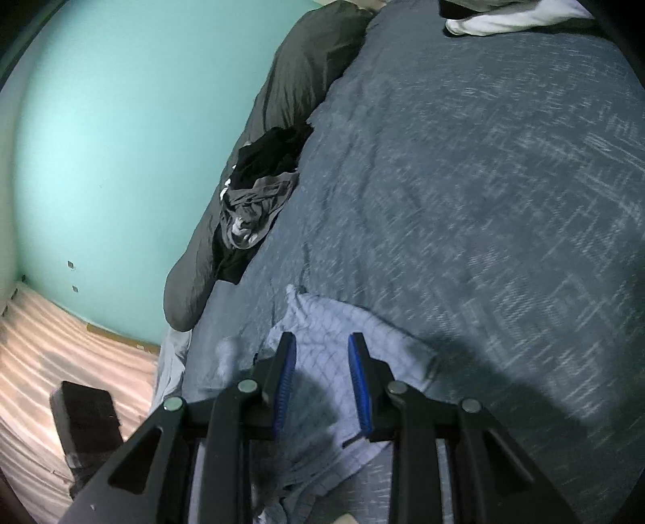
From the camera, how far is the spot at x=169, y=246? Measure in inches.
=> 50.9 inches
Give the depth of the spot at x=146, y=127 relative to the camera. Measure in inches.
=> 32.7 inches
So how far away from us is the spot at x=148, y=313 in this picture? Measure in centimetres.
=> 161.9 centimetres
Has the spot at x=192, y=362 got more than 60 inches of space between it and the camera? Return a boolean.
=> False
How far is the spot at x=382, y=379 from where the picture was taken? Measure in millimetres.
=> 86 millimetres
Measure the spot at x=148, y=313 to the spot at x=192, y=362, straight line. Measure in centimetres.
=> 97.0 centimetres
